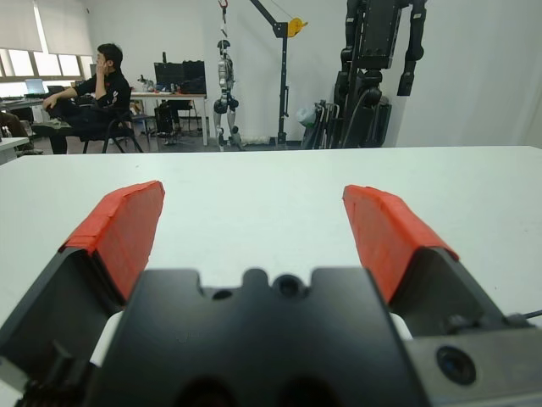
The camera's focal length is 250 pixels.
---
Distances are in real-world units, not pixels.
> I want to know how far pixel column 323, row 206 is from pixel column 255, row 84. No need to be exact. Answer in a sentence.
Measured point to point, pixel column 323, row 206 and pixel column 255, row 84 are 3012 mm apart.
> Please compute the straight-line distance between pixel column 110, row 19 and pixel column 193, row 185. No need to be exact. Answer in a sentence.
Pixel column 193, row 185 lies at a distance from pixel column 110, row 19 of about 4938 mm.
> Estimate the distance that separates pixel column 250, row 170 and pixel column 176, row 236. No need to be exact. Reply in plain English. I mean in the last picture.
Straight-line distance, pixel column 250, row 170 to pixel column 176, row 236: 293 mm.
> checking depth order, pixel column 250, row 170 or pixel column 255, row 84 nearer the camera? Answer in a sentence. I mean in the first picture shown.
Between pixel column 250, row 170 and pixel column 255, row 84, the one that comes first in depth is pixel column 250, row 170.
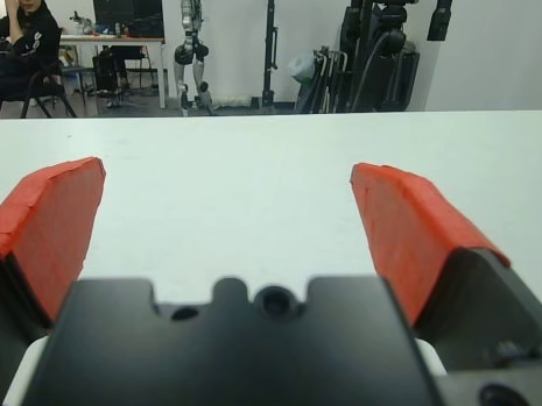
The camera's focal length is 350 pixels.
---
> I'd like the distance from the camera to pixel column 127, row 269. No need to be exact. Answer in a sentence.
Along the camera's viewing axis, pixel column 127, row 269 is 266 mm out.
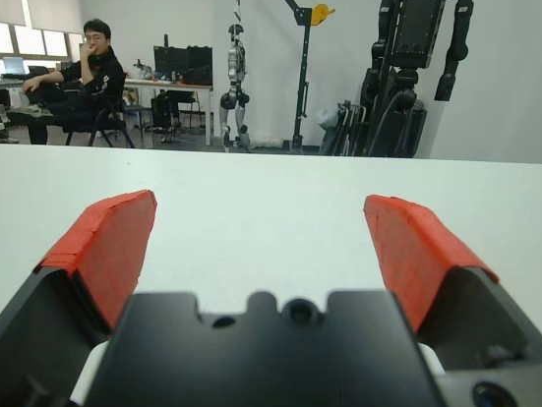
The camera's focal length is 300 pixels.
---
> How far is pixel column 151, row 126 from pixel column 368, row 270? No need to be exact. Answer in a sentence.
distance from pixel column 151, row 126 to pixel column 368, row 270 is roughly 4284 mm
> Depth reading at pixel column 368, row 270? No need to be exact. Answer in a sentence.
The z-distance from the camera to pixel column 368, row 270 is 314 mm.
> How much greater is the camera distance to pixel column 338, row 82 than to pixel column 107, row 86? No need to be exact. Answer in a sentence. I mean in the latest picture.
Measured from the camera, pixel column 338, row 82 sits behind pixel column 107, row 86 by 626 mm.
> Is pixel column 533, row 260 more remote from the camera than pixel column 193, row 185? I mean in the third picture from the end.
Nope.
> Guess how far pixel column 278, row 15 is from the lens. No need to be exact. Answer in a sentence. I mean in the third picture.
Pixel column 278, row 15 sits 2931 mm from the camera.
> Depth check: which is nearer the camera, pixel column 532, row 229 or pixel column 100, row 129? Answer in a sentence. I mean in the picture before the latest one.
The nearer to the camera, of pixel column 532, row 229 and pixel column 100, row 129, is pixel column 532, row 229.
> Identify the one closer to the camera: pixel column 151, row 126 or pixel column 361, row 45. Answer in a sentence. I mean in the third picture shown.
Of pixel column 151, row 126 and pixel column 361, row 45, the lower depth value goes to pixel column 361, row 45.
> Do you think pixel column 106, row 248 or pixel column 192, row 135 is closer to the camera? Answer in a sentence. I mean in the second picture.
Looking at pixel column 106, row 248 and pixel column 192, row 135, what sits nearer the lens is pixel column 106, row 248.
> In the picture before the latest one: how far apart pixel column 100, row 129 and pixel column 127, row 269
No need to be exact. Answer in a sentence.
Pixel column 127, row 269 lies at a distance from pixel column 100, row 129 of about 428 mm.
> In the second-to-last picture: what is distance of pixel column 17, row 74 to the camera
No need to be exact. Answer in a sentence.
The estimated depth of pixel column 17, row 74 from the camera is 2204 mm.
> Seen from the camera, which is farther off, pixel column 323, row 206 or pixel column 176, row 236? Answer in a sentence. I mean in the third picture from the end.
Of pixel column 323, row 206 and pixel column 176, row 236, the one with the larger depth is pixel column 323, row 206.
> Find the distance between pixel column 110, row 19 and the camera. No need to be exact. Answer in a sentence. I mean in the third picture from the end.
Pixel column 110, row 19 has a depth from the camera of 3856 mm.
